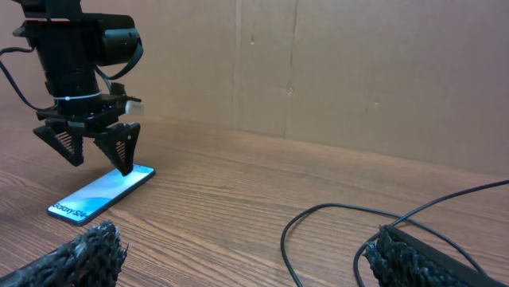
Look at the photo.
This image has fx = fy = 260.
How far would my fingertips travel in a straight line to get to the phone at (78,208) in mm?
391 mm.

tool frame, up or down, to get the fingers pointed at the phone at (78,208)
Down.

